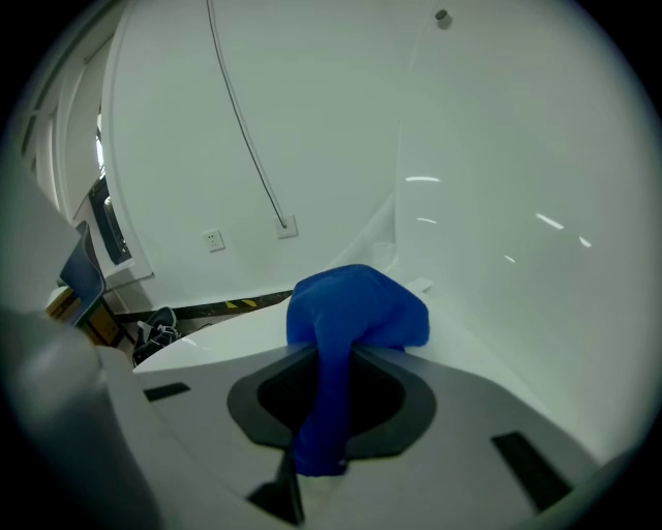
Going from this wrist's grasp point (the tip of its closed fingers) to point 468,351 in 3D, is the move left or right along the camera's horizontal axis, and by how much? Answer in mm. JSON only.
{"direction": "right", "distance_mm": 103}

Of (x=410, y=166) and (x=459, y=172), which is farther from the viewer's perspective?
(x=410, y=166)

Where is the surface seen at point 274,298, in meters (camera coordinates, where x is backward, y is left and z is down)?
(-0.766, 0.306, 0.169)

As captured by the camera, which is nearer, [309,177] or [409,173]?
[409,173]

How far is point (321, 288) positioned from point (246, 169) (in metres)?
0.628

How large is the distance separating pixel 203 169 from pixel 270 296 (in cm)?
65.3

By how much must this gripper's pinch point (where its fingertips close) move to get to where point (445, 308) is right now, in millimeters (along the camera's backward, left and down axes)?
(-11, -104, -15)

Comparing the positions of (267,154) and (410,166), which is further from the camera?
(267,154)

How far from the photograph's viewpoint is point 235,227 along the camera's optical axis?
1.945 feet

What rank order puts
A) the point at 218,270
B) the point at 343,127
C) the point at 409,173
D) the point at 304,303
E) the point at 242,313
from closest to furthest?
1. the point at 304,303
2. the point at 409,173
3. the point at 343,127
4. the point at 218,270
5. the point at 242,313

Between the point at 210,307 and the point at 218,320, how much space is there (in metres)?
0.085

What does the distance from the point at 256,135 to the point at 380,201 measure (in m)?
0.559

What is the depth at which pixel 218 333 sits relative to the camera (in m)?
0.144

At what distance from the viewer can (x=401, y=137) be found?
0.423ft

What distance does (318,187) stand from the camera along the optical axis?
0.574m

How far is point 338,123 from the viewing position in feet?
1.512

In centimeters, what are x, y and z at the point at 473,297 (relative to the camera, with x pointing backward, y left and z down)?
(-10.1, -11.3, 2.6)

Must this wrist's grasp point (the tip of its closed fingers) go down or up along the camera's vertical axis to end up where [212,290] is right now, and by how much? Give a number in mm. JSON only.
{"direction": "down", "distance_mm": 78}

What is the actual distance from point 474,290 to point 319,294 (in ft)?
0.408

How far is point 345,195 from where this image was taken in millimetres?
603

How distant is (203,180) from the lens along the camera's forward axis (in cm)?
47.6

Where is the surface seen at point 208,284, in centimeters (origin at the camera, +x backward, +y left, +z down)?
(-68.7, 65.8, 9.6)

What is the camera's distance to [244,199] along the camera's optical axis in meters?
0.548

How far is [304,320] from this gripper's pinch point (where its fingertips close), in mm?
20

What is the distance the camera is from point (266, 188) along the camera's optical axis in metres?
0.544

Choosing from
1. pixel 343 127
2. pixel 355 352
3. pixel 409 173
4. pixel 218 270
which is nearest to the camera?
pixel 355 352

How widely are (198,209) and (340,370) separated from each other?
793 mm
